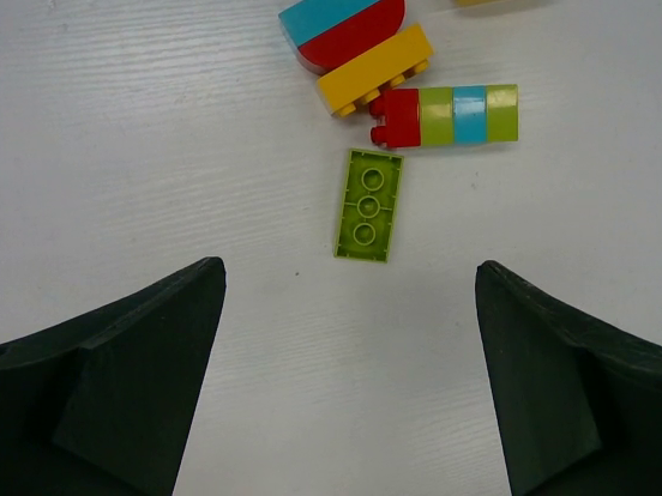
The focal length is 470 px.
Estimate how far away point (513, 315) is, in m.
0.109
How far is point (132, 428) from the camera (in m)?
0.092
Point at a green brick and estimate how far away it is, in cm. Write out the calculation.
Position in the image: (372, 183)
Edge pixels: (361, 259), (376, 152)
Span in the image = sqrt((376 - 361)^2 + (259 - 152)^2) = 108 px
Real span ≈ 6.3 cm
Depth = focal length * real span / span in the image = 470 * 6.3 / 108 = 27.4 cm
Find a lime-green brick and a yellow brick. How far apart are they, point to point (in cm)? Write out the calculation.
Lime-green brick: at (435, 101), depth ≈ 25.4 cm
Yellow brick: at (393, 61), depth ≈ 24.9 cm
Difference across the image ≈ 3.0 cm
Depth difference = 25.4 - 24.9 = 0.5 cm
Straight-line distance = sqrt(difference across the image^2 + depth difference^2) = sqrt(3.0^2 + 0.5^2) = 3.0 cm
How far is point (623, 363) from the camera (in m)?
0.069
